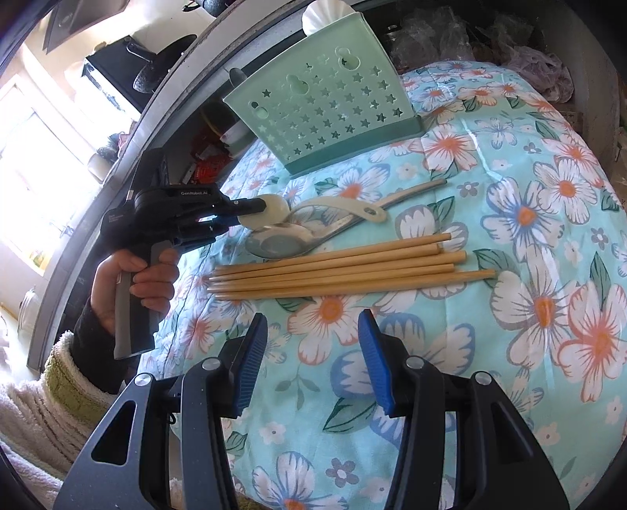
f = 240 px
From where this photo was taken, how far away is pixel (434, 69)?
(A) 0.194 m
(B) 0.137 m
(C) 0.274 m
C
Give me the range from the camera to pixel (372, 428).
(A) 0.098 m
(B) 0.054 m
A
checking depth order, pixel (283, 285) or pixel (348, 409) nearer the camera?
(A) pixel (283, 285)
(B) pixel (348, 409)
B
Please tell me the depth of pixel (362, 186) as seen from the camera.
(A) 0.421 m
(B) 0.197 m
B
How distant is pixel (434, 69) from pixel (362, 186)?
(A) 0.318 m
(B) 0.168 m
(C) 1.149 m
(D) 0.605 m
A
